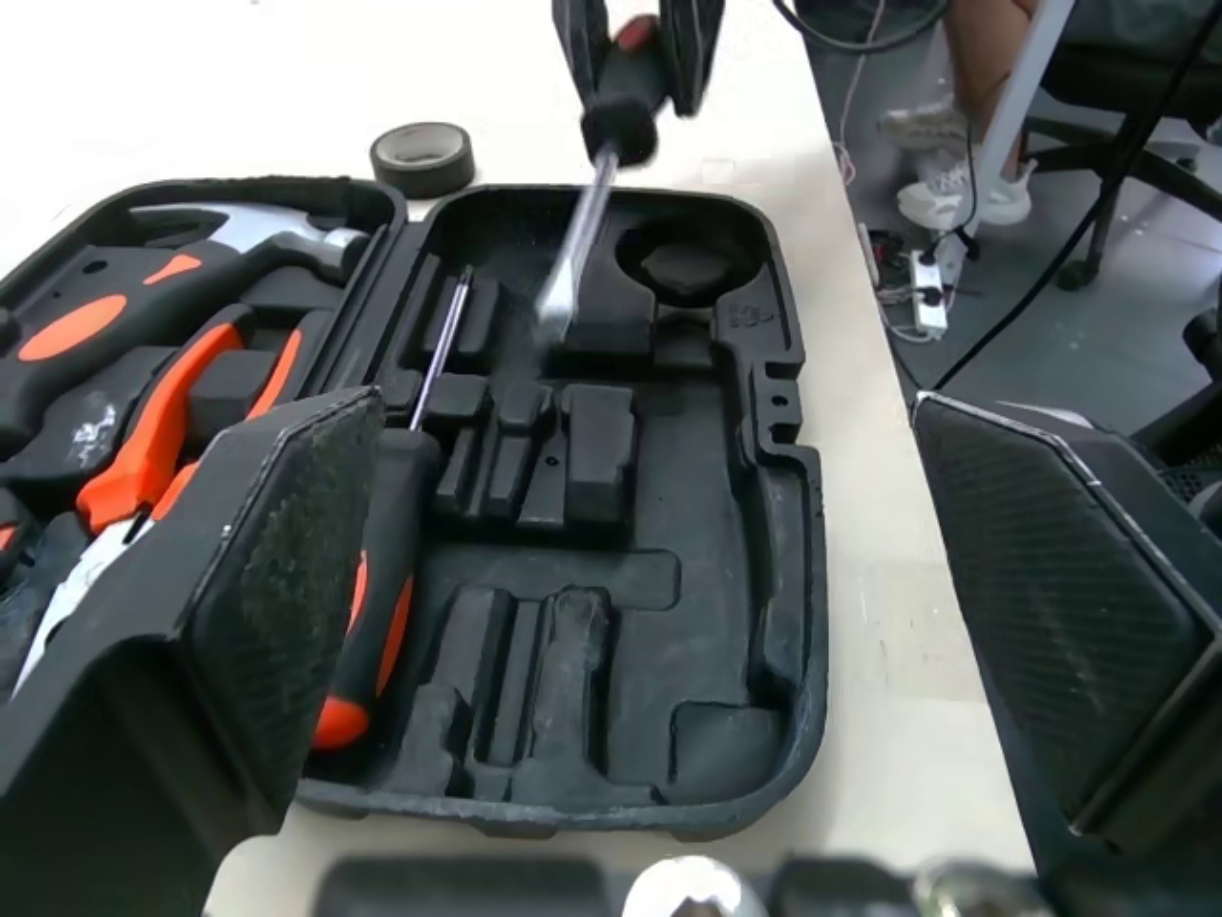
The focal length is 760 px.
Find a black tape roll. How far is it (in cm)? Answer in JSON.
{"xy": [426, 161], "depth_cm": 36.1}
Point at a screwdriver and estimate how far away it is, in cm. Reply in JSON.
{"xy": [409, 453], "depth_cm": 22.0}
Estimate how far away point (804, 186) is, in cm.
39.4
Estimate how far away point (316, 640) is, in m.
0.076
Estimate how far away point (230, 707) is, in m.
0.060
